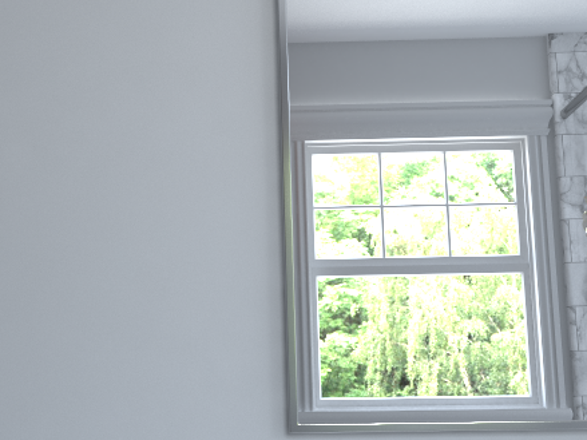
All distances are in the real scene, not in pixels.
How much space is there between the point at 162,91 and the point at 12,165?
0.32 meters

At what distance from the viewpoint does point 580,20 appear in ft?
7.43

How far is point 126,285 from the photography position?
2.18 metres

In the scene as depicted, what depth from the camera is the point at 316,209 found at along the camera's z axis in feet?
7.19

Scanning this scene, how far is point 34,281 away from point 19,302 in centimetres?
5

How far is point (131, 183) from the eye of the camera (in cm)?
221

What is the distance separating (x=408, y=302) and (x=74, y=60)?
78 centimetres

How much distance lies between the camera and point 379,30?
88.5 inches

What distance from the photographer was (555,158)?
2.22 m

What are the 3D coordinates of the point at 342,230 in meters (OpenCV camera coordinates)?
(0.09, 0.02, 2.19)

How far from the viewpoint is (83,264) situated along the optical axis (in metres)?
2.19

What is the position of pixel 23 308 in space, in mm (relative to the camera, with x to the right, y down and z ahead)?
(-499, 163, 2169)

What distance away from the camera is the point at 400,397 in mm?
2143

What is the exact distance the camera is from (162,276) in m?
2.19

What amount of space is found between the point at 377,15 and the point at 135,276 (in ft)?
2.20

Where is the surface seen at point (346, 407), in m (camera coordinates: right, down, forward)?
(0.09, 0.33, 2.14)

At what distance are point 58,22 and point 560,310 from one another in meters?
1.08

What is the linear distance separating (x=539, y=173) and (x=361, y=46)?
403 millimetres
